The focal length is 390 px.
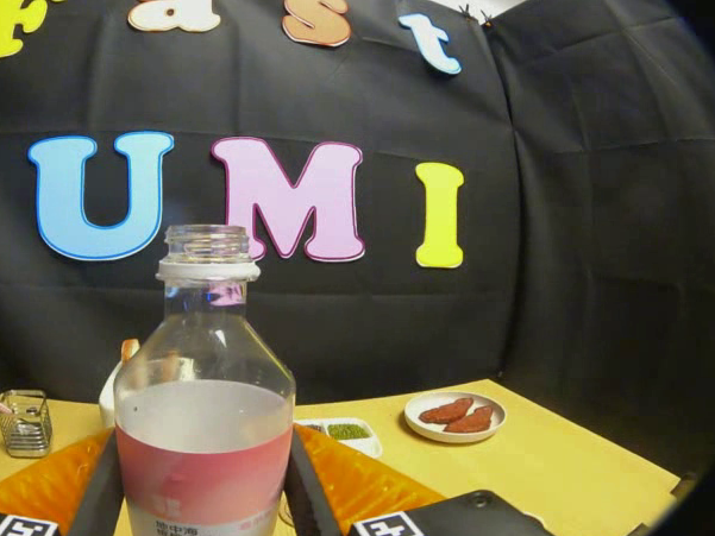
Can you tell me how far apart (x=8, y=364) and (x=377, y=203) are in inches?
36.35

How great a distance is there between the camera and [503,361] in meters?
1.22

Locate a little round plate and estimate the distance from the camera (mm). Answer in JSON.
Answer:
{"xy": [455, 416], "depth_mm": 682}

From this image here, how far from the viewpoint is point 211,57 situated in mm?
722

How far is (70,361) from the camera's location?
1.927 ft

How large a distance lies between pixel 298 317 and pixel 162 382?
735 millimetres

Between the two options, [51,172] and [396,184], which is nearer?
[51,172]

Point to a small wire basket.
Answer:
(26, 423)

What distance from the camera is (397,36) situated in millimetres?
998

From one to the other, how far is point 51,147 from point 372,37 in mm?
916

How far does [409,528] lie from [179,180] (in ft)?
2.52

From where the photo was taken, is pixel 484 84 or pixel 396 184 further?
pixel 484 84

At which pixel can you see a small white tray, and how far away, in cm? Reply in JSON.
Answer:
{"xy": [350, 433], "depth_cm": 59.6}

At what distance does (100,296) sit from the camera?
61.9 centimetres

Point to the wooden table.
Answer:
(546, 480)

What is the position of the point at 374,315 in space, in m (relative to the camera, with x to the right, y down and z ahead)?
(0.043, 0.126, 0.922)

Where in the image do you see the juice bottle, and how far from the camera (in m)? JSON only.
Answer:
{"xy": [205, 445], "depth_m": 0.092}

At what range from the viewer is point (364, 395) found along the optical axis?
926 mm

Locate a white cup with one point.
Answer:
(107, 395)

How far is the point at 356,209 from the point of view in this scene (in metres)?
0.89

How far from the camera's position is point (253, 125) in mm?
769

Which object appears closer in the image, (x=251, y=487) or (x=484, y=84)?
(x=251, y=487)

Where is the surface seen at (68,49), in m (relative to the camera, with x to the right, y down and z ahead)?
(-0.577, -0.587, 0.558)
